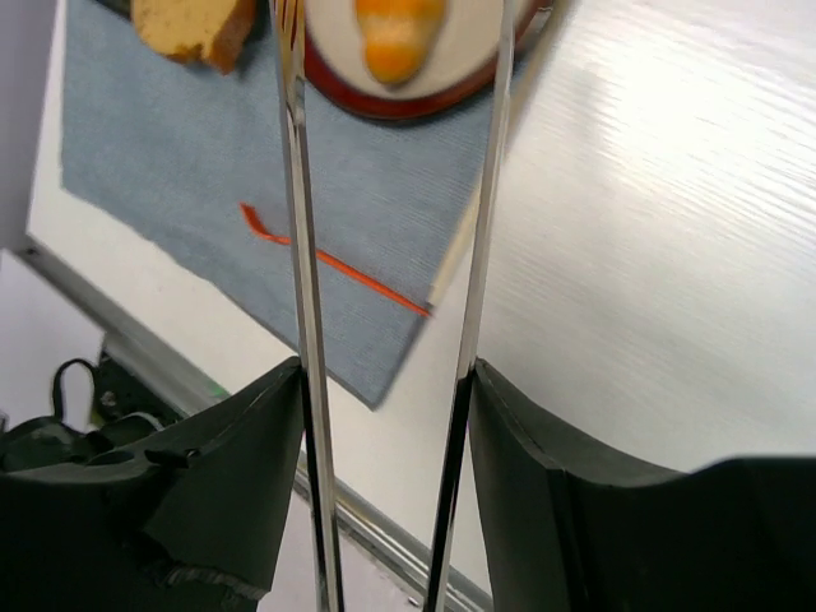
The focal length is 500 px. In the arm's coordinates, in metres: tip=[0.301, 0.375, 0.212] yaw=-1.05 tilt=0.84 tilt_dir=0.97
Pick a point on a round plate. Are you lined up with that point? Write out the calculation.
Round plate: at (460, 66)
Spot straight below the gripper: (532, 298)
Gap right in the image ≈ -0.046 m
Gap up in the image ≈ 0.143 m
Image right, in the arm's axes = (cos(yaw), sin(yaw)) = (cos(-1.05), sin(-1.05)) = (0.498, -0.867)
Image up, in the arm's axes = (-sin(yaw), cos(yaw)) = (0.867, 0.498)
Move = gap right * image right + gap up * image up = -0.046 * (0.498, -0.867) + 0.143 * (0.867, 0.498) = (0.101, 0.111) m
Goal = tip + move = (0.301, 0.375) + (0.101, 0.111) = (0.402, 0.486) m
Length of the move = sqrt(0.101^2 + 0.111^2) = 0.150 m
Lined up (within 0.02 m)? 0.150 >= 0.02, so no
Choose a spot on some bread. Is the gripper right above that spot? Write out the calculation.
Bread: at (185, 31)
Spot straight below the gripper: (532, 298)
Gap right in the image ≈ -0.232 m
Gap up in the image ≈ 0.179 m
Image right, in the arm's axes = (cos(yaw), sin(yaw)) = (cos(-1.05), sin(-1.05)) = (0.498, -0.867)
Image up, in the arm's axes = (-sin(yaw), cos(yaw)) = (0.867, 0.498)
Move = gap right * image right + gap up * image up = -0.232 * (0.498, -0.867) + 0.179 * (0.867, 0.498) = (0.040, 0.290) m
Goal = tip + move = (0.301, 0.375) + (0.040, 0.290) = (0.341, 0.665) m
Length of the move = sqrt(0.040^2 + 0.290^2) = 0.293 m
Lined up (within 0.02 m)? 0.293 >= 0.02, so no
